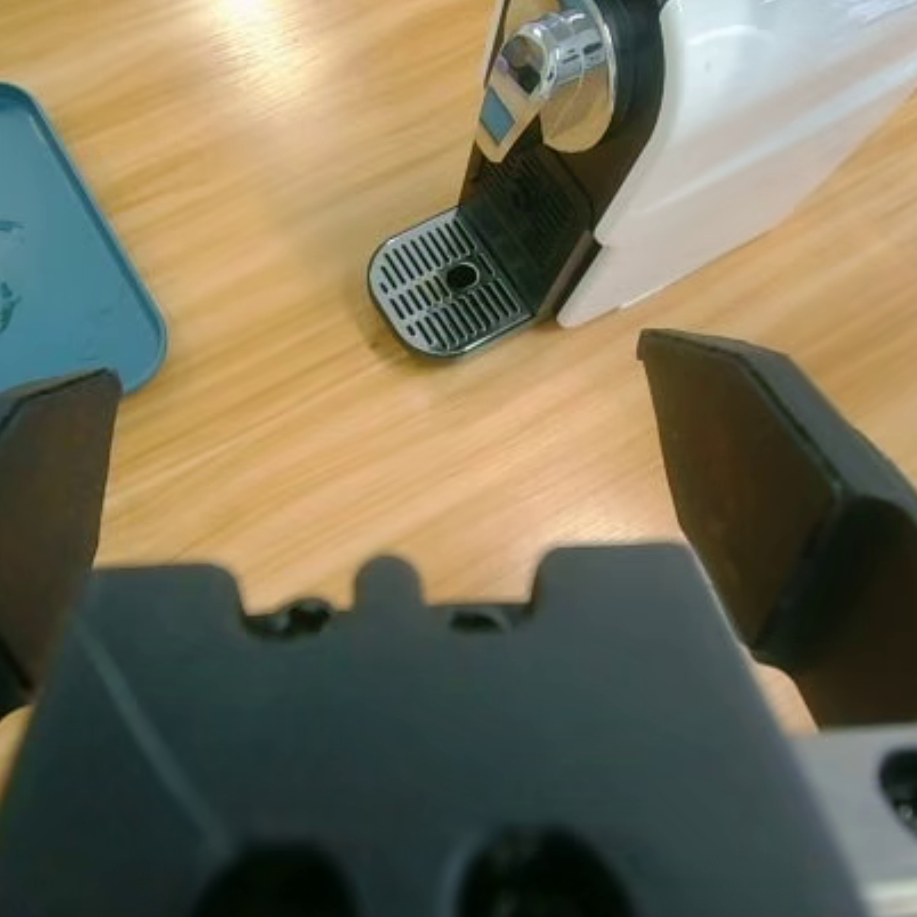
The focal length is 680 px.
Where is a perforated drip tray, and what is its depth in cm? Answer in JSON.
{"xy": [443, 295], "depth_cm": 39.1}
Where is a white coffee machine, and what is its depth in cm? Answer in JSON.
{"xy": [724, 10], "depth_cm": 22.2}
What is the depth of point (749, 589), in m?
0.09
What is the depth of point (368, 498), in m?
0.38
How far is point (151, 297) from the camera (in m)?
0.39
